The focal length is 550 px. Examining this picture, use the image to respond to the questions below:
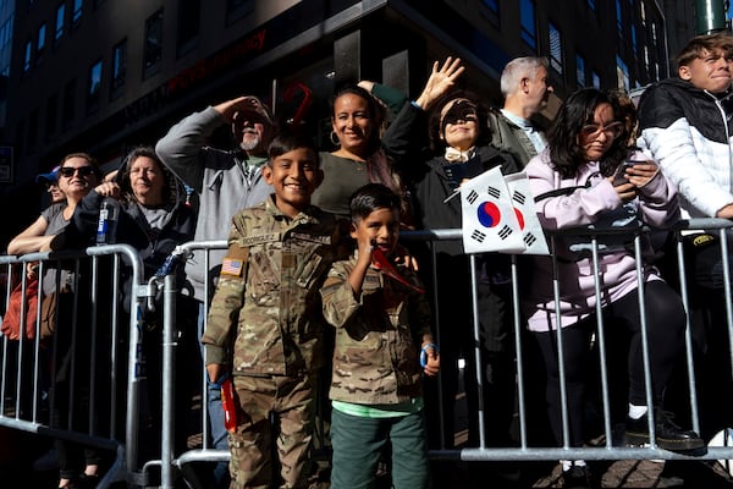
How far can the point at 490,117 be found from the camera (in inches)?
134

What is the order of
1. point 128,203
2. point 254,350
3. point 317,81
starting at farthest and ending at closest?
point 317,81 > point 128,203 > point 254,350

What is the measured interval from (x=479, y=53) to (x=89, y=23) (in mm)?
14755

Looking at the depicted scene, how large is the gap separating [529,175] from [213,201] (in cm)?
179

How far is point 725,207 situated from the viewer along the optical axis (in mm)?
2678

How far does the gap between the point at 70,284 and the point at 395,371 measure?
2.43 m

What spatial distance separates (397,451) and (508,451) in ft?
2.18

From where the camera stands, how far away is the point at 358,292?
231 cm

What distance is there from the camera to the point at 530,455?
266 centimetres

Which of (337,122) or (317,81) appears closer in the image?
(337,122)

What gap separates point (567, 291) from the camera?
2.86m

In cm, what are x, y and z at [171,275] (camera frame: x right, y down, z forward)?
(-103, 17, 291)

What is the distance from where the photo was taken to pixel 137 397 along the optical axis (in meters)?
2.97

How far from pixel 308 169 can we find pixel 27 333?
259 centimetres

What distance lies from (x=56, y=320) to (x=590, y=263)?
10.5 ft

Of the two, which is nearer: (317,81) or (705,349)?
(705,349)

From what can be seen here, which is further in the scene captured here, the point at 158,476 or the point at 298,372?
the point at 158,476

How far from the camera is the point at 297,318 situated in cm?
245

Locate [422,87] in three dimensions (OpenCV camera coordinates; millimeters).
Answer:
(995, -2811, 9836)

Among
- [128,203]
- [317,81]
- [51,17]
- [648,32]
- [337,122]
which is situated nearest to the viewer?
[337,122]

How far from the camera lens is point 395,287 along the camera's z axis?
247 centimetres

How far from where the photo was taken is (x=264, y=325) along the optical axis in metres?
2.41

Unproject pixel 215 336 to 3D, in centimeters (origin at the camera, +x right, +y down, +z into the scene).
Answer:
(-66, 40, 240)
